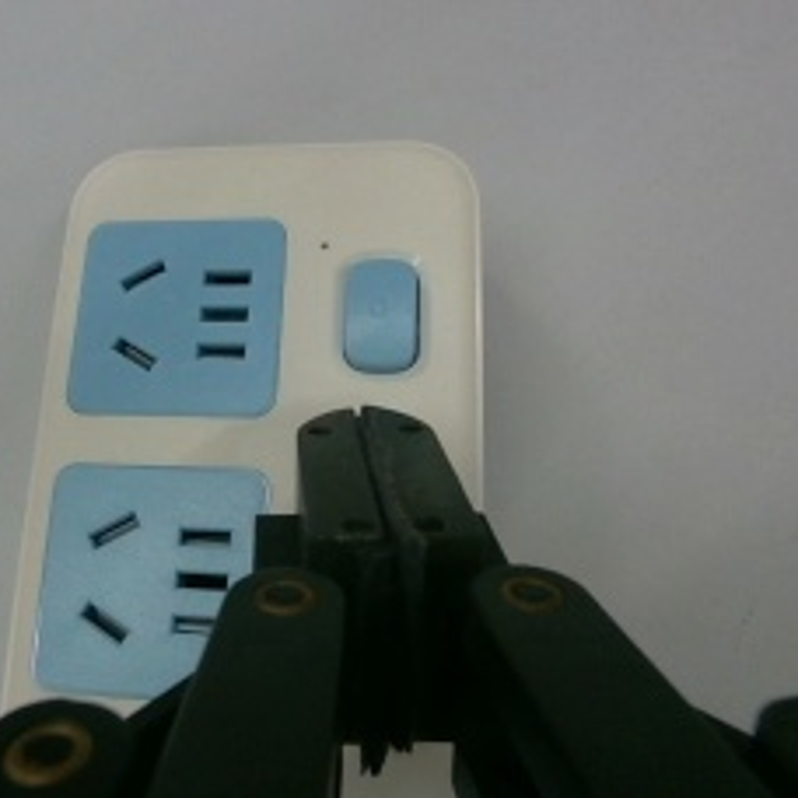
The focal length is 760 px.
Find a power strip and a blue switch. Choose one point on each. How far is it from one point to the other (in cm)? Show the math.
Power strip: at (267, 295), depth: about 12.2 cm
Blue switch: at (383, 285), depth: about 11.9 cm
Difference in the image plane: about 1.8 cm
Depth difference = 12.2 - 11.9 = 0.3 cm
Straight-line distance = sqrt(difference in the image plane^2 + depth difference^2) = sqrt(1.8^2 + 0.3^2) = 1.8 cm
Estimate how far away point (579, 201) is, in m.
0.15
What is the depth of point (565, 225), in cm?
15.2
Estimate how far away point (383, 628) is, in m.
0.08
